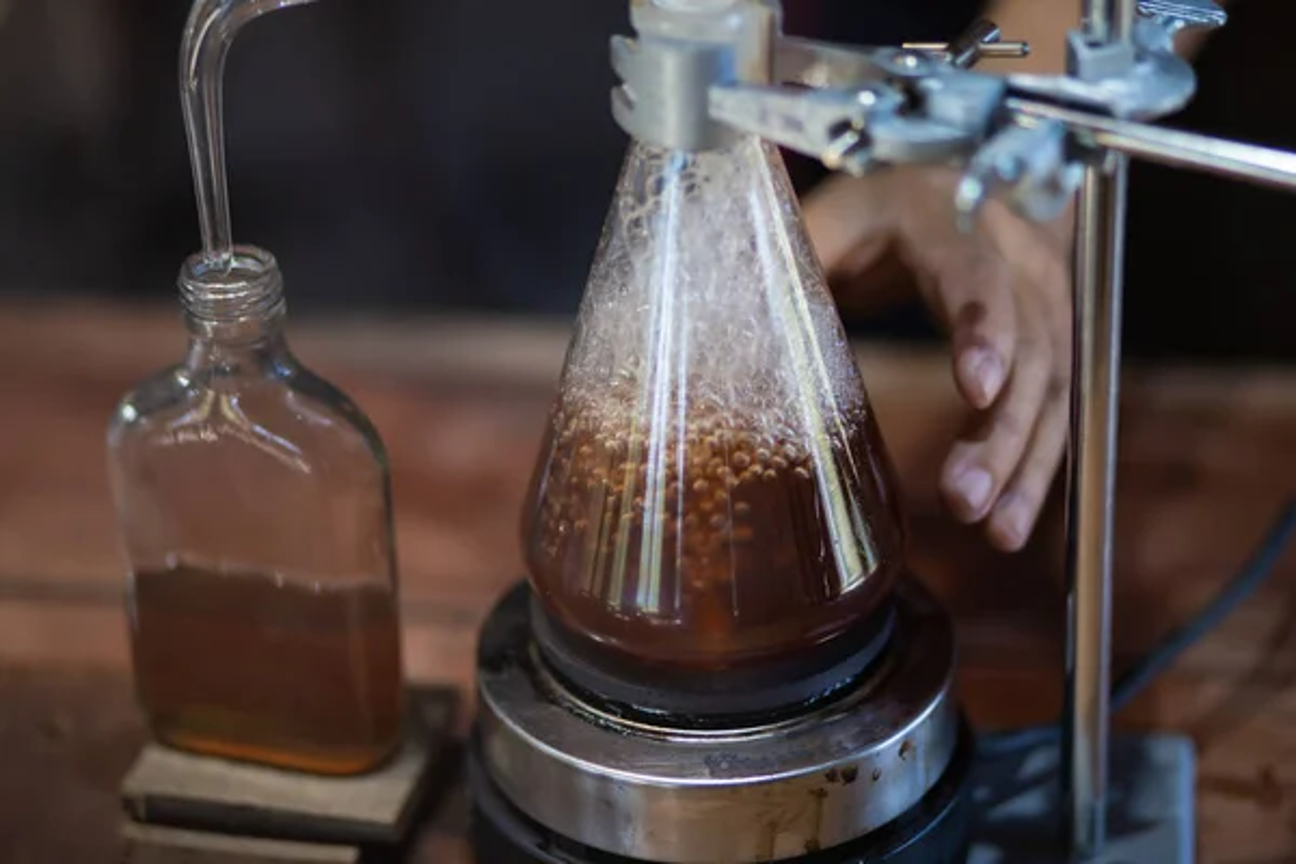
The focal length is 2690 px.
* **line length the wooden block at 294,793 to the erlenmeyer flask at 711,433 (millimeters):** 204
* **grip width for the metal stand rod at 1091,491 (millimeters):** 11
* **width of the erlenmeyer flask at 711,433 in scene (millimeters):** 90
